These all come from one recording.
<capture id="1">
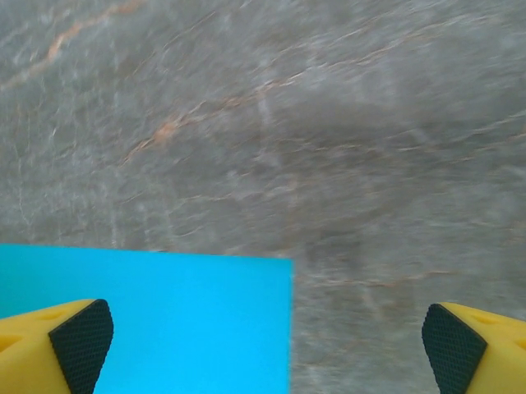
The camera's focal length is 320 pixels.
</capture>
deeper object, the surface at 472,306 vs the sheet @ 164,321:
sheet @ 164,321
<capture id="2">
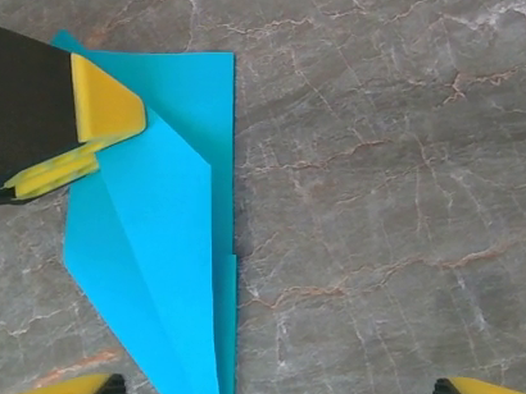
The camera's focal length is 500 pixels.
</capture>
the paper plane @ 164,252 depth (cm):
21.4
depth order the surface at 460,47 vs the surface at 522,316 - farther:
surface at 460,47
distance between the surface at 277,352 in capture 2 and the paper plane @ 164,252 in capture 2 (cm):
6.3
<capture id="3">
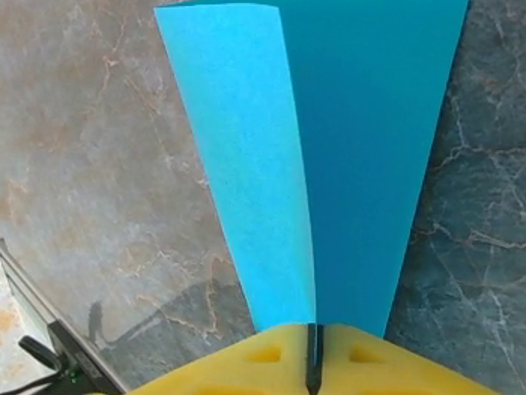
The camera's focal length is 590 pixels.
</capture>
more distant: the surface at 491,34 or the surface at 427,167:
surface at 427,167
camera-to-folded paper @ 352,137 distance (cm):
10.4
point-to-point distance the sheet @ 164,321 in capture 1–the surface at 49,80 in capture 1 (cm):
18.2
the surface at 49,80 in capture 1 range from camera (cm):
22.1
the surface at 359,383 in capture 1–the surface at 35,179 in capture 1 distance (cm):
22.6
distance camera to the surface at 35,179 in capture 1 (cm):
20.8
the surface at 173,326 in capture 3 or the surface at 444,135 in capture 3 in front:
surface at 444,135 in capture 3
